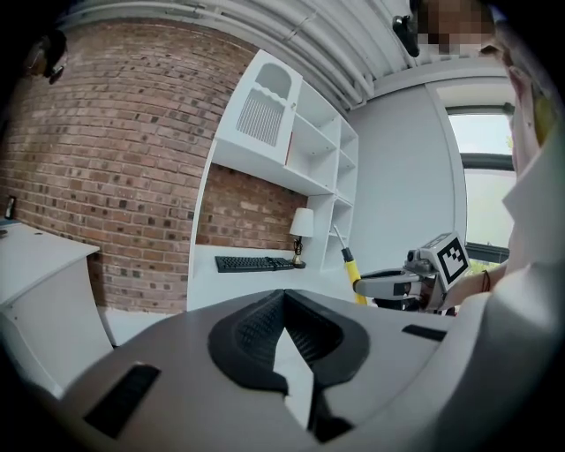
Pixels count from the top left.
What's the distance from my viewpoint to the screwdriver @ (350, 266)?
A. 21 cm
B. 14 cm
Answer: A
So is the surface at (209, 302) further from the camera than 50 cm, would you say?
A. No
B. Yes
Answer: A
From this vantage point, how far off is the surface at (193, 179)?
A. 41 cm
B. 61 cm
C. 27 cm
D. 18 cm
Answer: B
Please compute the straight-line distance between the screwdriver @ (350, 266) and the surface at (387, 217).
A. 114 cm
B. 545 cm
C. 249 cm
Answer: A
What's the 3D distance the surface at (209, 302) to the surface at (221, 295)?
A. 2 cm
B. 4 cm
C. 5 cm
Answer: C
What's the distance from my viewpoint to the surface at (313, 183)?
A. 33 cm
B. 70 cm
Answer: B
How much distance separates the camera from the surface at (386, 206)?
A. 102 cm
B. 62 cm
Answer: A
